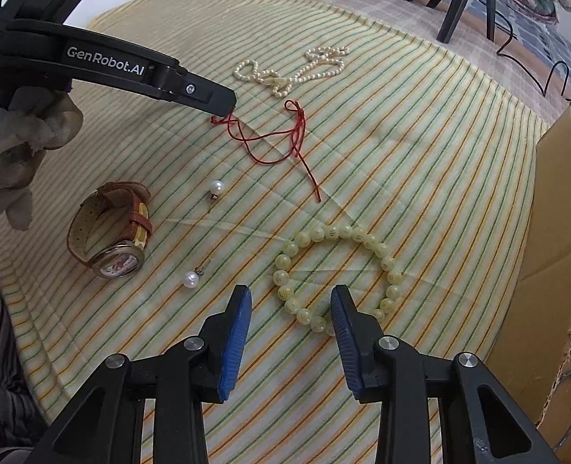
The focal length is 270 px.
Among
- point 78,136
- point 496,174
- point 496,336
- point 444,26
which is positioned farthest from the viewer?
point 444,26

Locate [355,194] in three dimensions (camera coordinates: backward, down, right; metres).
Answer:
(-0.145, -0.020, 0.038)

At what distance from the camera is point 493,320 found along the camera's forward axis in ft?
0.374

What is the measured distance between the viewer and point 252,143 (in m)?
0.160

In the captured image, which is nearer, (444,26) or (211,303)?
(211,303)

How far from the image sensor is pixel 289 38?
0.206 metres

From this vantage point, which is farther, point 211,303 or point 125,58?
point 211,303

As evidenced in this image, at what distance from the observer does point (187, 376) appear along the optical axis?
0.206ft

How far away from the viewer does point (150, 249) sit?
14.1 cm

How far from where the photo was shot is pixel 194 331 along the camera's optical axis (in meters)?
0.124

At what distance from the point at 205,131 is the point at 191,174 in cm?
3.5

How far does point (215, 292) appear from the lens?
13.1cm

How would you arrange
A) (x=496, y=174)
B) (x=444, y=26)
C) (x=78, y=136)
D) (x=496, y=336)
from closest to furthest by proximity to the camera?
(x=496, y=336) < (x=496, y=174) < (x=78, y=136) < (x=444, y=26)

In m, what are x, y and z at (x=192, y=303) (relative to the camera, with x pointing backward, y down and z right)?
(-0.129, 0.037, -0.048)

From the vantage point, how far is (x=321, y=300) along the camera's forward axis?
0.417ft

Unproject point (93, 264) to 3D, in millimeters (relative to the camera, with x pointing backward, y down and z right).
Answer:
(-118, 18, -103)

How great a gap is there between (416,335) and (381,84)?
178 mm

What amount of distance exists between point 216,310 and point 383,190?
0.111m

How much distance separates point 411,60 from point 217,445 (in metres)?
0.317

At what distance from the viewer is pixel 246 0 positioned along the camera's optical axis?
0.245 m

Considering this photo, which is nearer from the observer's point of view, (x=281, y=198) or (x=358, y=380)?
(x=358, y=380)

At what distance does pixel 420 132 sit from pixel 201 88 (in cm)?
14.4

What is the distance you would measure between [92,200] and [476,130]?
280 mm
